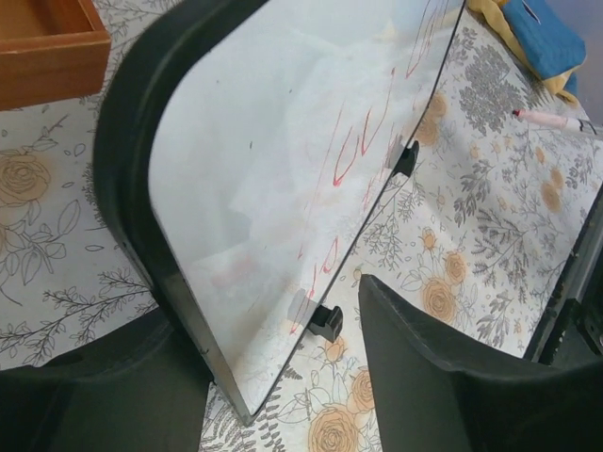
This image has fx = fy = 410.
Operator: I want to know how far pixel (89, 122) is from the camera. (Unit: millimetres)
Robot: 231 mm
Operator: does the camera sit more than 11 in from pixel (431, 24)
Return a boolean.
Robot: false
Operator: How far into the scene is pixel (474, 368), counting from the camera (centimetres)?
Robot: 6.4 cm
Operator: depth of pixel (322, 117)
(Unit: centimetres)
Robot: 10.9 cm
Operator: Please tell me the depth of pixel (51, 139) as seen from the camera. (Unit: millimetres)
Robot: 218 mm
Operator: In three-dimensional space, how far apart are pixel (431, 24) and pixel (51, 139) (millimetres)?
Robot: 208 mm
